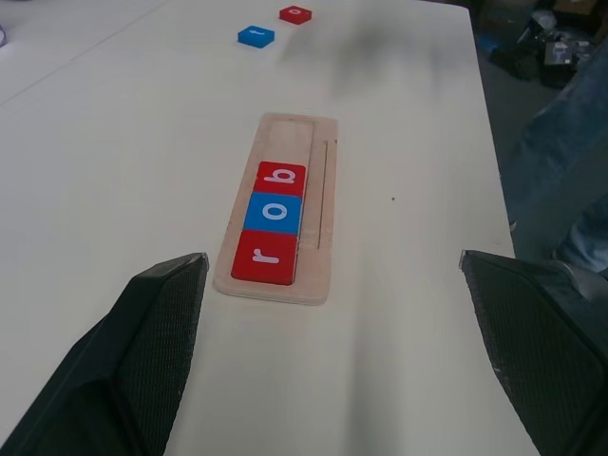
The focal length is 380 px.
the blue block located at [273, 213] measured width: 1.3 inches
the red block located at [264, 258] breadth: 1.4 inches
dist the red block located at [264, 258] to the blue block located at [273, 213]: 1.4 inches
